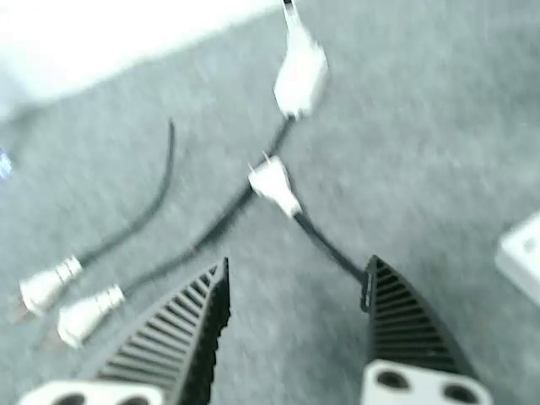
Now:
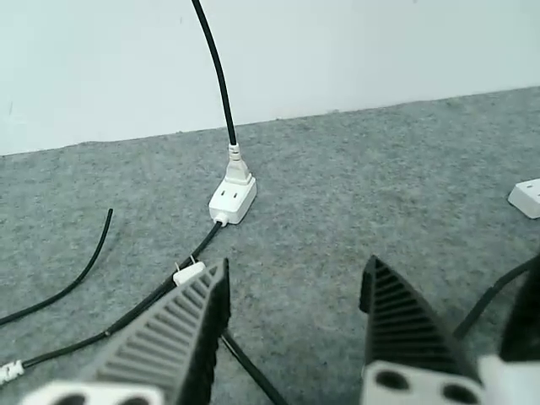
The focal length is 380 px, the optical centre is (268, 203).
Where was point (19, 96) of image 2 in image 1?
[59, 24]
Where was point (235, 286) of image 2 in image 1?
[320, 180]
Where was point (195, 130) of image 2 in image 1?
[246, 16]
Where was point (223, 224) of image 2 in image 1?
[294, 114]
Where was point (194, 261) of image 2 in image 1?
[268, 158]
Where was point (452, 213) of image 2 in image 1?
out of view
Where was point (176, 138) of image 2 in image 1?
[230, 34]
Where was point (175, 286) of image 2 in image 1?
[253, 191]
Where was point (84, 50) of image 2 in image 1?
out of view
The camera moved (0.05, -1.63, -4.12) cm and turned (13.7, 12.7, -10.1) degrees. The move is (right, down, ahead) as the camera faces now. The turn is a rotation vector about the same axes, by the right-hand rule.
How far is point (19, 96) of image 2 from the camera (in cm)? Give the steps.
Match in image 1: (59, 24)
Lens distortion: small
Corrected for the turn = (59, 24) rotated by (-13.7, -12.7, 10.1) degrees = (-8, 66)
Shift in y = 66 - 96 = -30 px
Pixels from centre = 66 - 203 = -137 px
Depth = (focal length * move down - pixels from centre * move ahead) / shift = (380 * (-1.63) - (-137) * (-4.12)) / (-30) = (-619.4 - 564.44) / (-30) = -1183.84 / (-30) = 39.5 cm
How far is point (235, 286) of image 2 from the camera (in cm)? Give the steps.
Match in image 1: (320, 180)
Lens distortion: small
Corrected for the turn = (320, 180) rotated by (-13.7, -12.7, 10.1) degrees = (231, 274)
Shift in y = 274 - 286 = -12 px
Pixels from centre = 274 - 203 = 71 px
Depth = (focal length * move down - pixels from centre * move ahead) / shift = (380 * (-1.63) - 71 * (-4.12)) / (-12) = (-619.4 - (-292.52)) / (-12) = -326.88 / (-12) = 27.2 cm
